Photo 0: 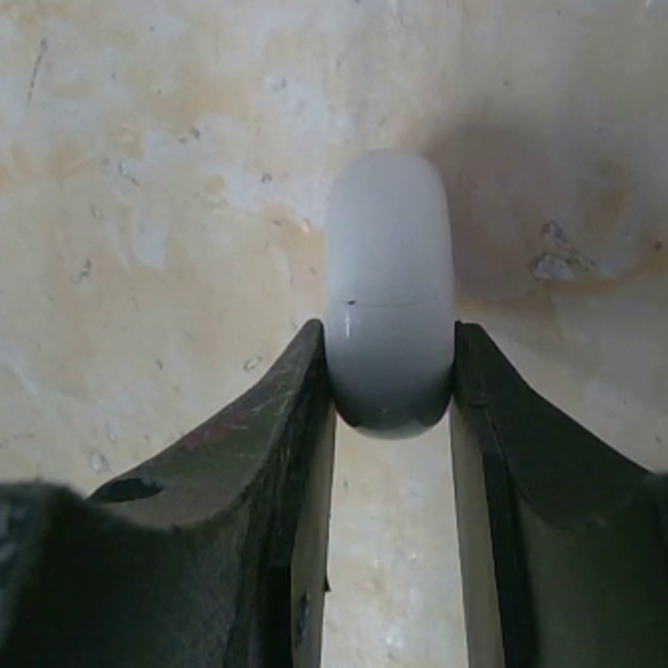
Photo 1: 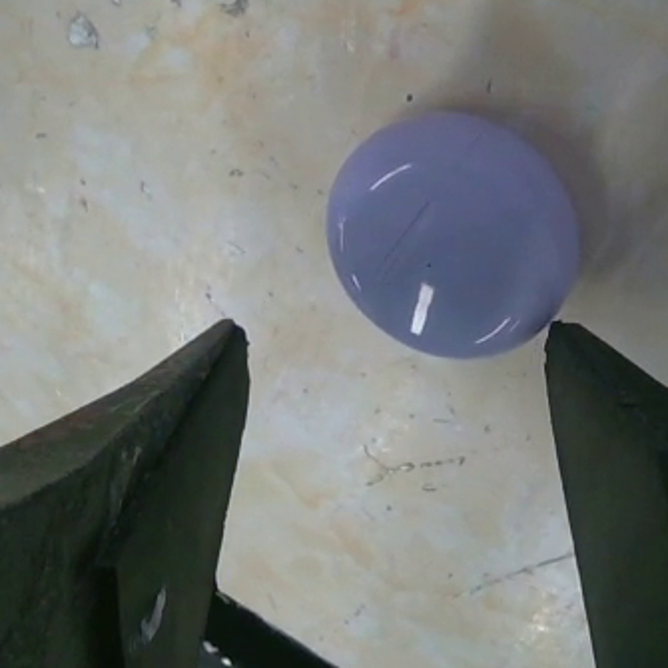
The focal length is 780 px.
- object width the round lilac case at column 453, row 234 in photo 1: 5cm
